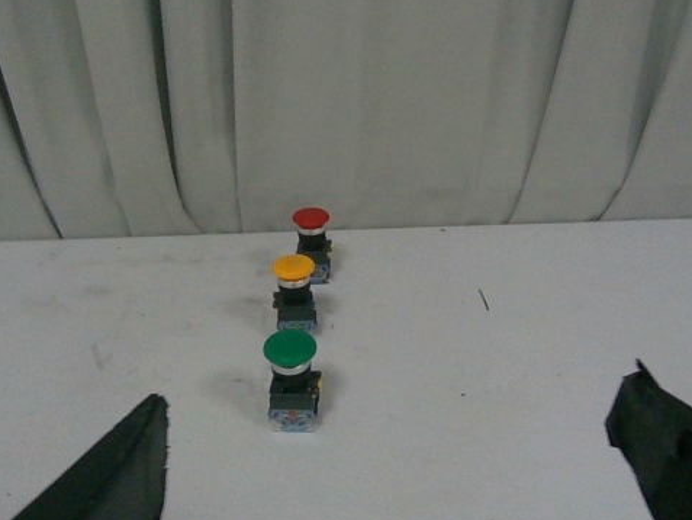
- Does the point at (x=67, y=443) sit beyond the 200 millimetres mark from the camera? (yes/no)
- yes
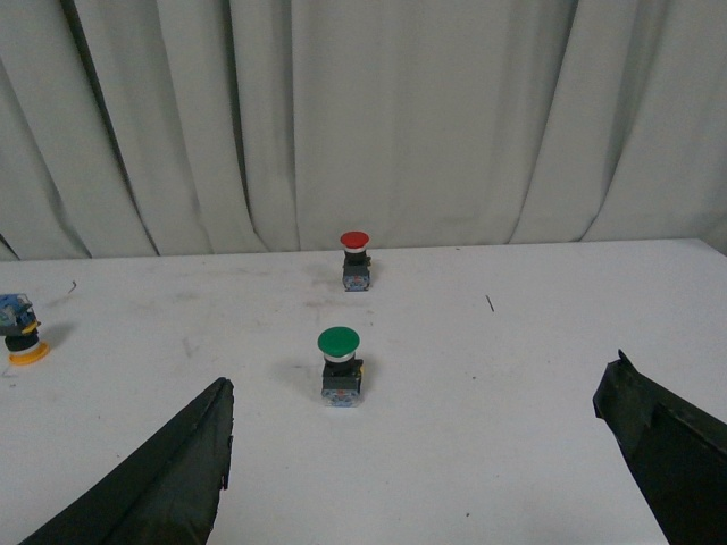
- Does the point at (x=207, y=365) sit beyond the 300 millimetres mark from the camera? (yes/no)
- yes
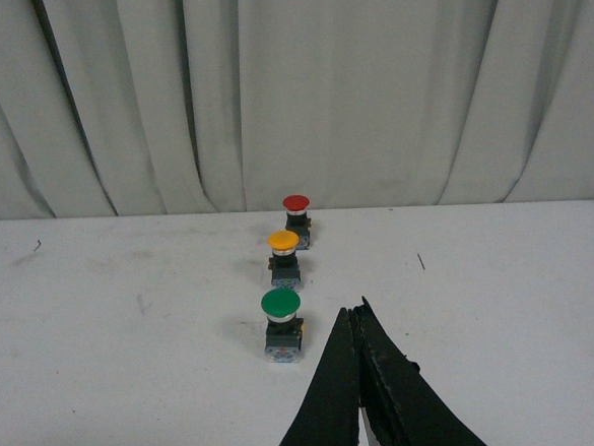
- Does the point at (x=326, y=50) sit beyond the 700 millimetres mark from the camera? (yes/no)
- no
